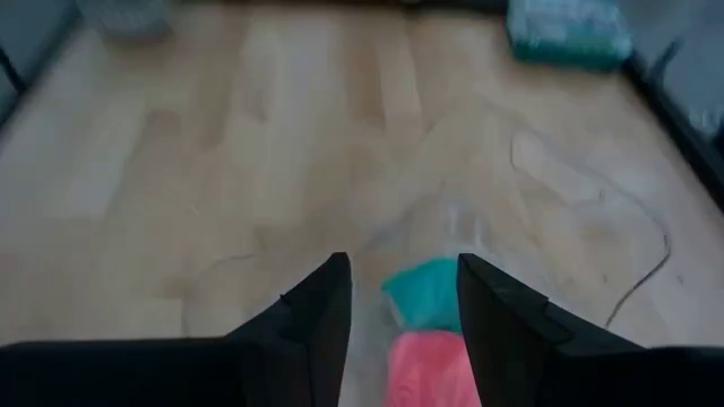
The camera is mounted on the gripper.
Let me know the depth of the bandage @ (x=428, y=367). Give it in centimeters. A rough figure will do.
21 cm
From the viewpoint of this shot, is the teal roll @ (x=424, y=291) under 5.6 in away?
no
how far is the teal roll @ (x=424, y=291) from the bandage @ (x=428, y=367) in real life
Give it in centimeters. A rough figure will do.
5 cm
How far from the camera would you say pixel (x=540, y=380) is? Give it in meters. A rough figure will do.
0.06 m
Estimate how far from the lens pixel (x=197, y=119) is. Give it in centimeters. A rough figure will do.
38 cm
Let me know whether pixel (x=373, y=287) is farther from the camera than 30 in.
no
